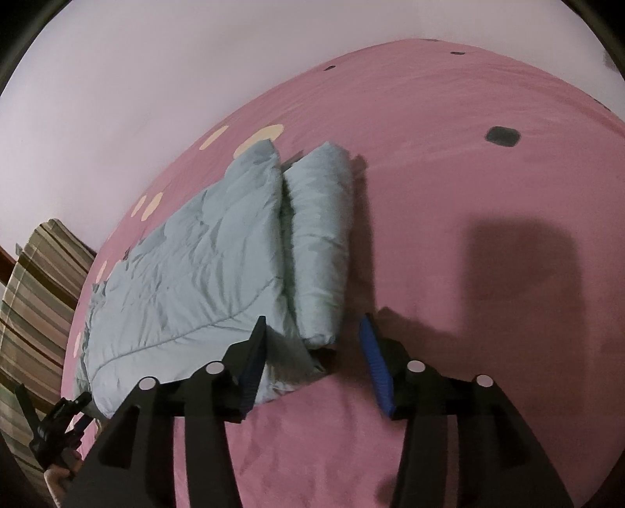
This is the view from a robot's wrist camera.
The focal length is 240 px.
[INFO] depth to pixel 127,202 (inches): 31
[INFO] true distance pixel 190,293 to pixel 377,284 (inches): 6
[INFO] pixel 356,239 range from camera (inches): 6
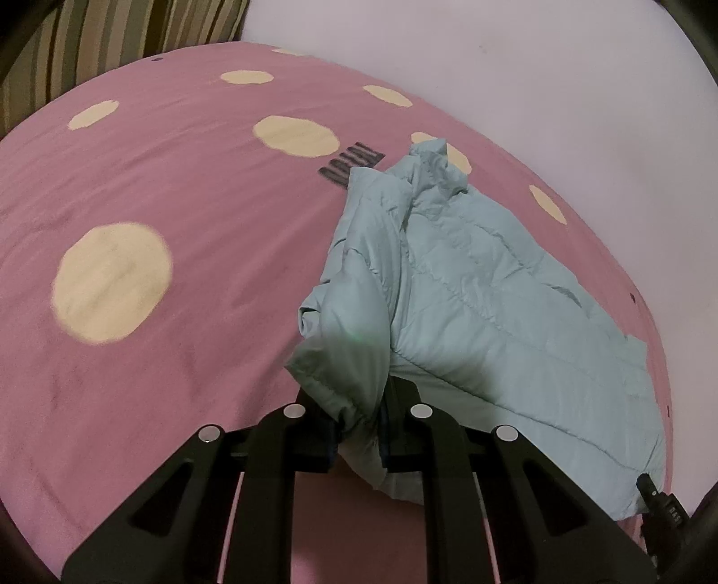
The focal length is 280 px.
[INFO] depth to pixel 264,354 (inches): 6
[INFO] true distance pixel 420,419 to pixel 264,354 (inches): 4
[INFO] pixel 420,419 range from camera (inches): 3
